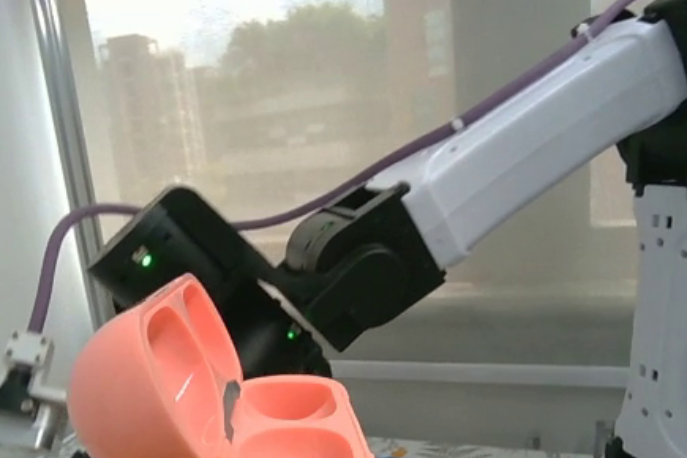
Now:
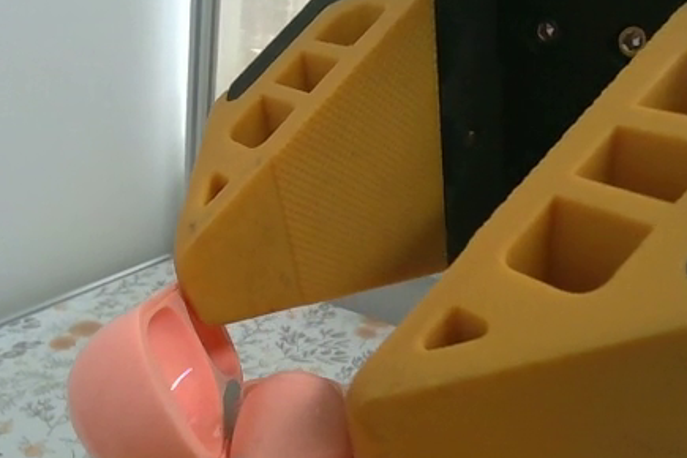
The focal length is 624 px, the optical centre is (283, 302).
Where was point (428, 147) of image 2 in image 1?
hidden
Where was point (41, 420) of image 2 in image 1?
out of view
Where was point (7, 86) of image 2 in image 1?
out of view
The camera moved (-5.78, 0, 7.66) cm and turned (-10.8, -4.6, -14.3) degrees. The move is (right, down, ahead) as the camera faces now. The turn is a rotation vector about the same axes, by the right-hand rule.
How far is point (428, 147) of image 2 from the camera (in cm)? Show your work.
Same point in image 1: hidden, so can't triangulate
Depth ≈ 11.8 cm
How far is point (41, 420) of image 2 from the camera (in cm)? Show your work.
Same point in image 1: out of view, so can't triangulate
Depth ≈ 56.6 cm
